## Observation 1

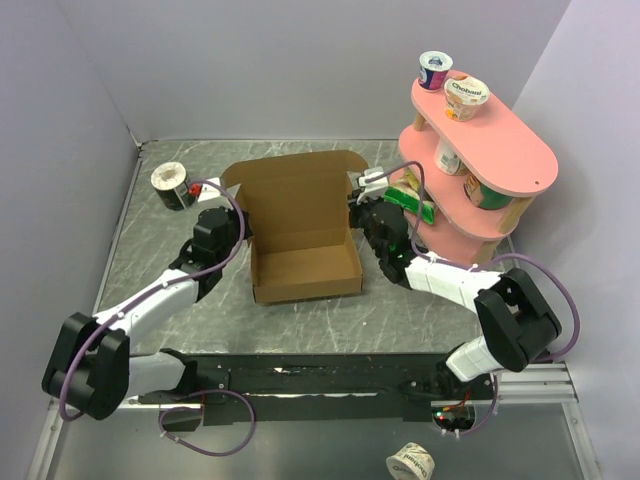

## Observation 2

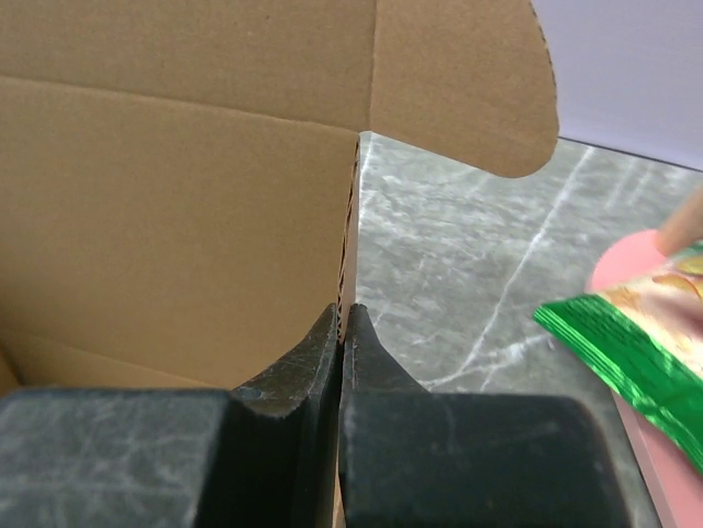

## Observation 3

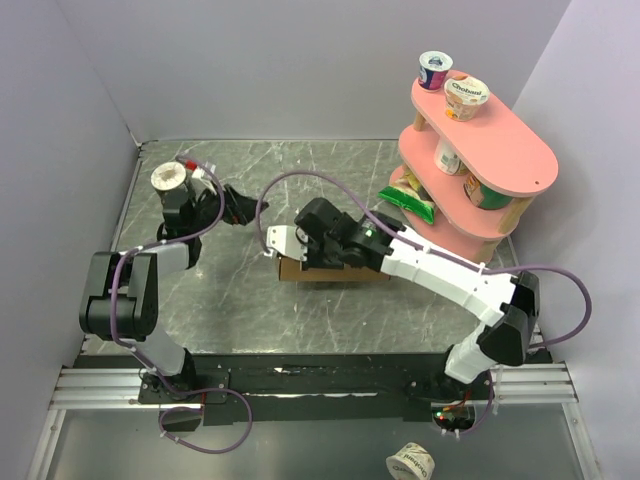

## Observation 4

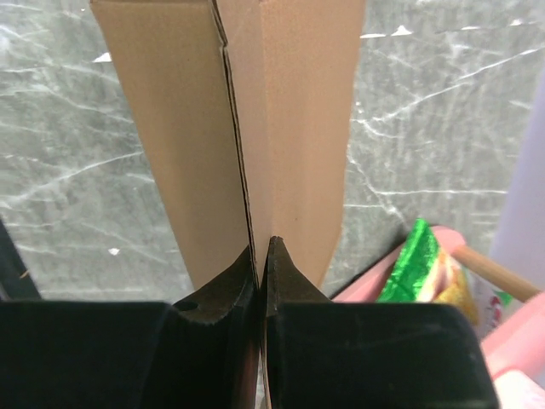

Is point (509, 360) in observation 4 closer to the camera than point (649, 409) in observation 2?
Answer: no
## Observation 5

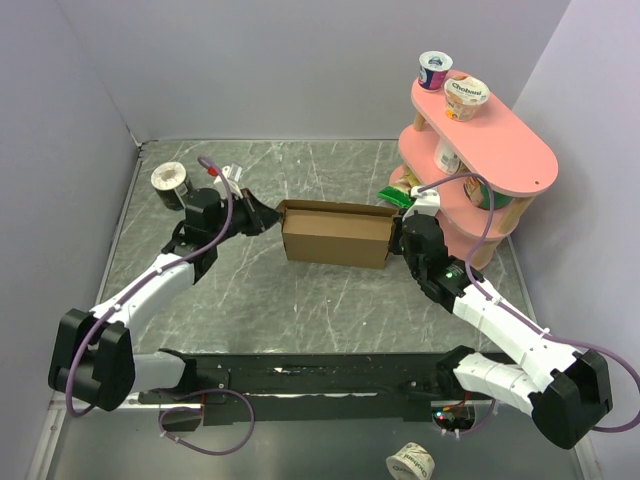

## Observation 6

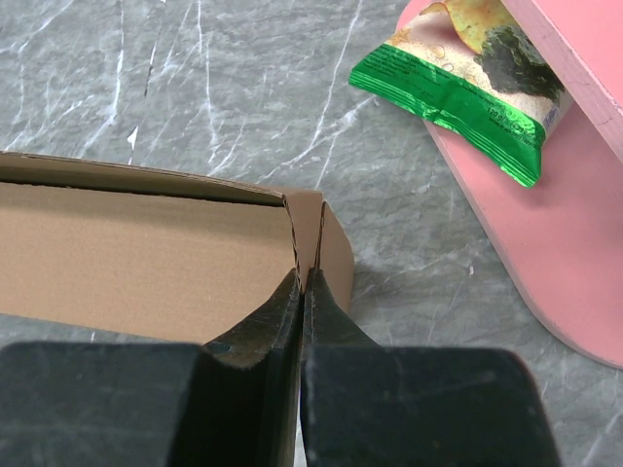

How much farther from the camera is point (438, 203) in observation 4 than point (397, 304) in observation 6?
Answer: 7.9 in
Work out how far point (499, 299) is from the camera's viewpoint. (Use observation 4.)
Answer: 20.5 in
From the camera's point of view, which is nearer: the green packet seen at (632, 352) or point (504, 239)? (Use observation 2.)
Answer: the green packet seen at (632, 352)
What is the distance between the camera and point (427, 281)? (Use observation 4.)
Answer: 17.4 in
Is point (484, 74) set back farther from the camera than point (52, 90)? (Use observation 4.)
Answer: yes
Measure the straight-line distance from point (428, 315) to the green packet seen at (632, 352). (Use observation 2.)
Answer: 5.7 in
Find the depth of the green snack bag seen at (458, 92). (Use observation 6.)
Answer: 11.2 in
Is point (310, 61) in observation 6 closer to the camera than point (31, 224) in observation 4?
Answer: no
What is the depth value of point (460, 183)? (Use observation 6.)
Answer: 12.8 in
